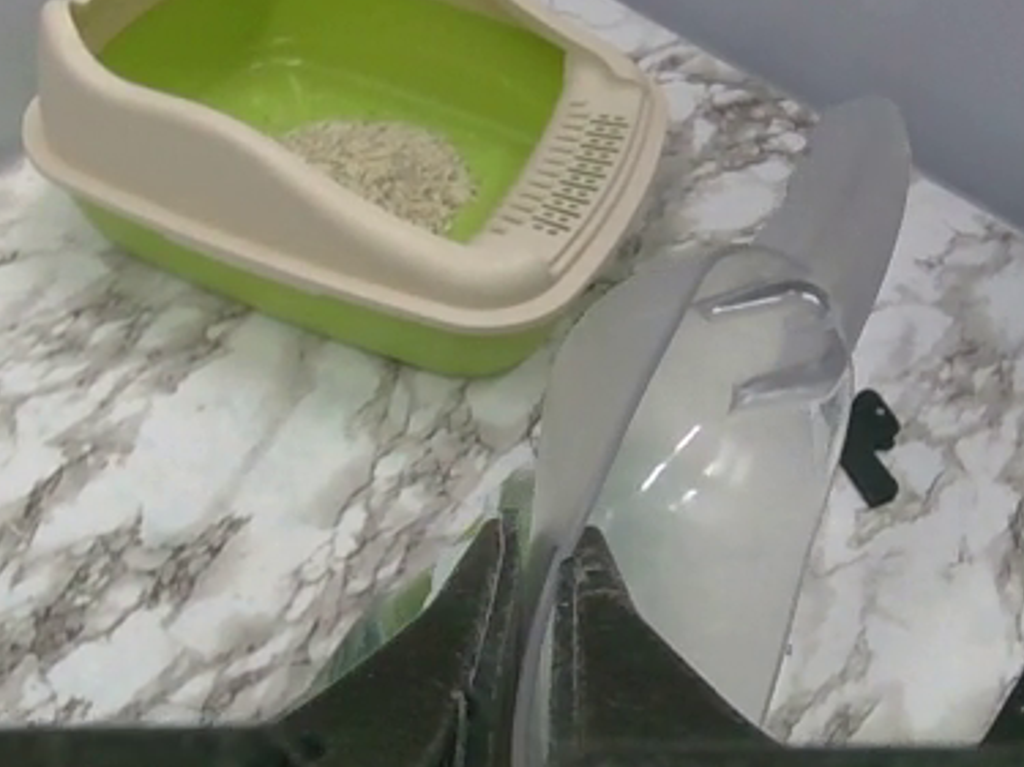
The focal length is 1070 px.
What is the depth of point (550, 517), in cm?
14.4
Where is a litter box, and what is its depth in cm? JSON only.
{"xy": [271, 9], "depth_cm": 77.6}
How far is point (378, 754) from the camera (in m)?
0.074
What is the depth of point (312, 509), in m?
0.594
